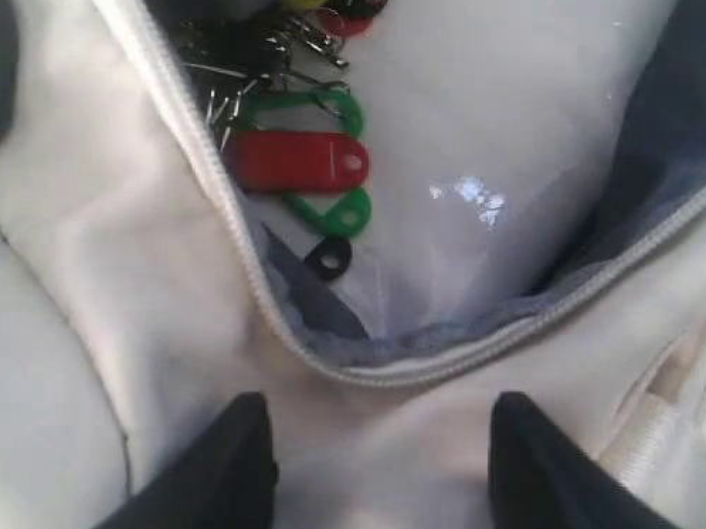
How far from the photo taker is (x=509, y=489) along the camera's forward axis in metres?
0.116

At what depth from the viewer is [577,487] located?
0.089 metres

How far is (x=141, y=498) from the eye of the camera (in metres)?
0.085

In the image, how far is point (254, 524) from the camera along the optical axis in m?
0.107

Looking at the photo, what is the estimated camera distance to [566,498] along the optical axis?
0.295ft

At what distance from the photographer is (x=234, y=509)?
0.098 metres

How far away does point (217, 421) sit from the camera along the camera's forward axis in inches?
4.12

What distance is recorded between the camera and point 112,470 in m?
0.107

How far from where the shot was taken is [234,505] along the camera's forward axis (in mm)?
98
